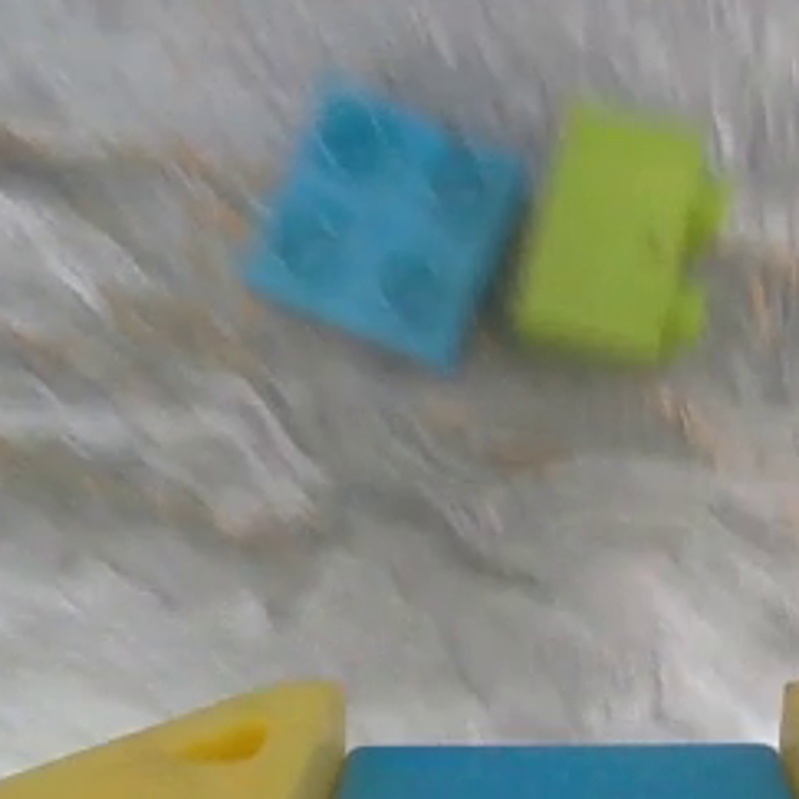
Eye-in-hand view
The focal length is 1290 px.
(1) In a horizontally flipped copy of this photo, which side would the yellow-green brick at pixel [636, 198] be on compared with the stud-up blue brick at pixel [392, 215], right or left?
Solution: left
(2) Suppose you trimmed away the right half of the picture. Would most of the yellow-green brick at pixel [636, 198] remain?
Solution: no
